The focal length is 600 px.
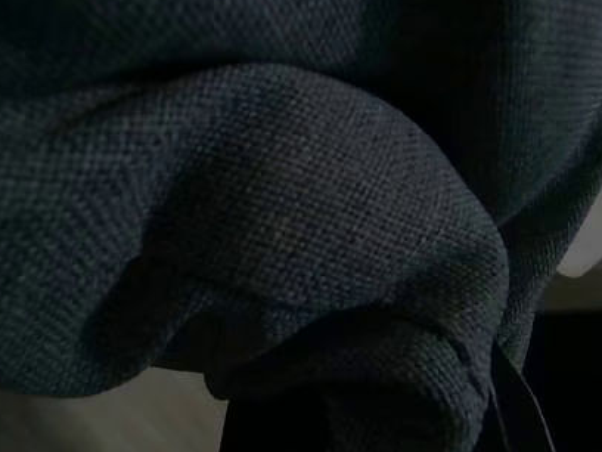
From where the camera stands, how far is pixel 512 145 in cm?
6.6

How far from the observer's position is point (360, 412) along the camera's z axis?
0.062 metres

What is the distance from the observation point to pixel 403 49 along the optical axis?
0.062 metres

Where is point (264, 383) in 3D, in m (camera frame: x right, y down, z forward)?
(-0.004, 0.017, 0.066)

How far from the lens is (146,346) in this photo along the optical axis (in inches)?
2.42

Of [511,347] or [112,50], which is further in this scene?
[511,347]

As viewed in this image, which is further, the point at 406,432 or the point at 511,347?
the point at 511,347

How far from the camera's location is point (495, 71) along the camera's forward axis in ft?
0.199

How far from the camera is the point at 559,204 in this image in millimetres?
84

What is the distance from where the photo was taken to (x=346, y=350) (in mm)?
61

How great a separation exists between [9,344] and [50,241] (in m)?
0.011

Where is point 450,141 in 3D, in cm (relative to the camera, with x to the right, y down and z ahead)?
(1.7, -0.9, 6.6)

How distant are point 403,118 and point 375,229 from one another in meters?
0.012

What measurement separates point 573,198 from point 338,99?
0.045m

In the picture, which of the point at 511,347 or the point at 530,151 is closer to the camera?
the point at 530,151

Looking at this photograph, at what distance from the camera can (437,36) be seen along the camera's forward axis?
0.061 m

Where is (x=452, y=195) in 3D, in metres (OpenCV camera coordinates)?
(0.015, -0.003, 0.060)

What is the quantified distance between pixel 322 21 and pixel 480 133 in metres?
0.021

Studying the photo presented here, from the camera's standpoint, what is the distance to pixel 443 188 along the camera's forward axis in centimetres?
6.0
